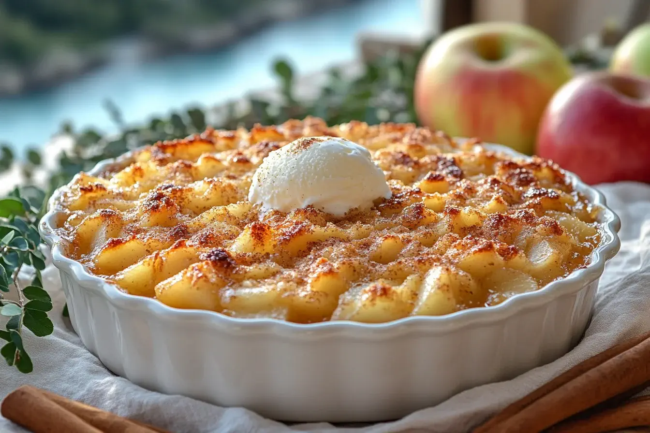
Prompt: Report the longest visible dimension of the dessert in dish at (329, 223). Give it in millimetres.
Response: approx. 228 millimetres

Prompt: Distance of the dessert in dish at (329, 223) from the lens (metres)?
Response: approx. 0.482 metres

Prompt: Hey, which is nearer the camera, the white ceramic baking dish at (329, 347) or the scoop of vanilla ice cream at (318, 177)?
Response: the white ceramic baking dish

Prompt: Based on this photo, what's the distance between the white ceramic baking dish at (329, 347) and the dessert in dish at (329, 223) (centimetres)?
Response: approx. 7.1 centimetres

